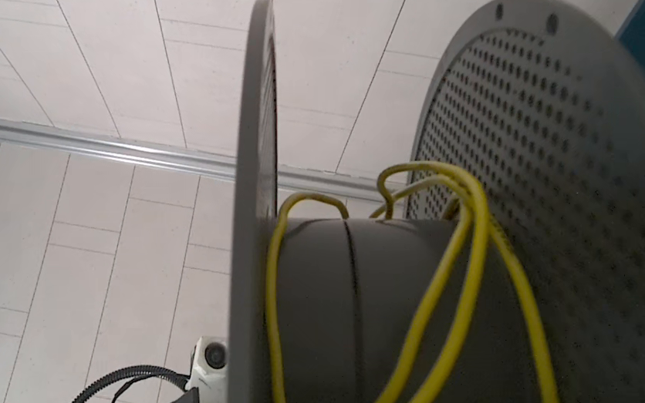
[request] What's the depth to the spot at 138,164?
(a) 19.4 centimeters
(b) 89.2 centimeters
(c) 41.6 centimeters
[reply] b
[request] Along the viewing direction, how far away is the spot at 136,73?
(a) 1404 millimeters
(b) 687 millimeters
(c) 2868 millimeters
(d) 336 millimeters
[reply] b
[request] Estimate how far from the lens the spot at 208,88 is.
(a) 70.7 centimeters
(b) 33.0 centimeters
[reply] a
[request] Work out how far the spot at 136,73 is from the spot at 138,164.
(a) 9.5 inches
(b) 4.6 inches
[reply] a
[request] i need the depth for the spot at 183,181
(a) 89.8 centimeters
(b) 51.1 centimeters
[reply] a
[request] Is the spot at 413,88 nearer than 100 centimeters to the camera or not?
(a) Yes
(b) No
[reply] a
